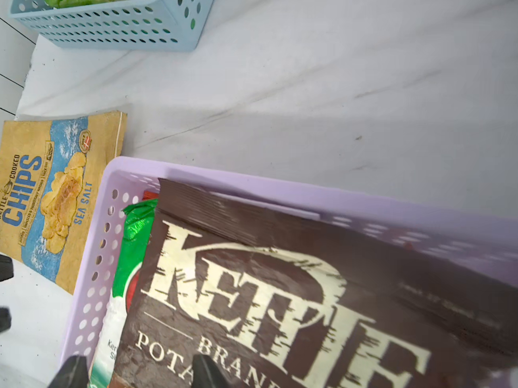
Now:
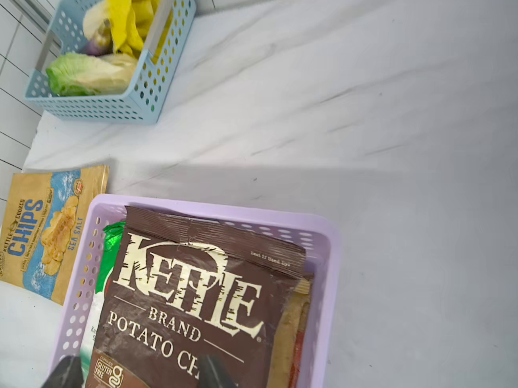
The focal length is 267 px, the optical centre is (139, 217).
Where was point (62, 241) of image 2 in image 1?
[66, 211]
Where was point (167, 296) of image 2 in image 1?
[229, 326]
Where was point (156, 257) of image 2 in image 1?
[213, 267]
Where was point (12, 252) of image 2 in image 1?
[8, 220]
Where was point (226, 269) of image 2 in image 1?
[341, 301]
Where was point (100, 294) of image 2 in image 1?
[120, 300]
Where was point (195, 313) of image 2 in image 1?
[277, 360]
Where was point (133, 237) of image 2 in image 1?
[173, 229]
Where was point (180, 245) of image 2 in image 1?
[256, 251]
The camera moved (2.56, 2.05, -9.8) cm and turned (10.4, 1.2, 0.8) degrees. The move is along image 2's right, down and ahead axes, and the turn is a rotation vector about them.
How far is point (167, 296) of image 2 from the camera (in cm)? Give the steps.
Same point in image 1: (229, 326)
Lens distortion: small, but non-square pixels can throw off triangulation
Depth ≈ 24.9 cm
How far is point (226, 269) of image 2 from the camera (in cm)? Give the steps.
Same point in image 1: (341, 301)
Lens distortion: small, but non-square pixels can throw off triangulation
Depth ≈ 22.4 cm
